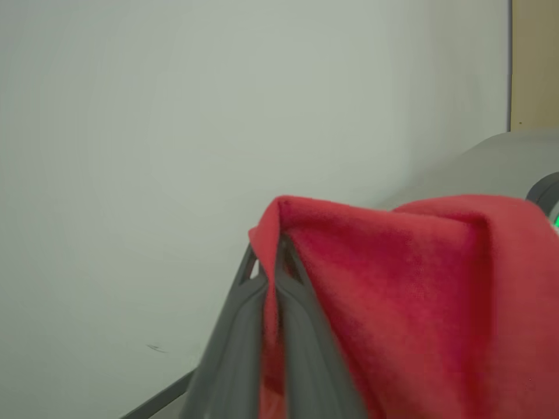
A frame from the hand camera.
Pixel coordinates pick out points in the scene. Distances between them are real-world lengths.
d(the point at x=73, y=18, the point at x=381, y=125): 95 cm
the point at x=73, y=18 distance to camera: 56 cm
closest between the point at x=20, y=368 and the point at x=381, y=125: the point at x=20, y=368
the point at x=263, y=152 to the point at x=217, y=162 dist: 14 cm
the point at x=263, y=152 camera depth: 82 cm
farther from viewpoint the point at x=217, y=162 vs the point at x=431, y=102: the point at x=431, y=102
the point at x=431, y=102 distance from the point at x=197, y=110: 100 cm
camera depth of the point at x=197, y=110: 71 cm
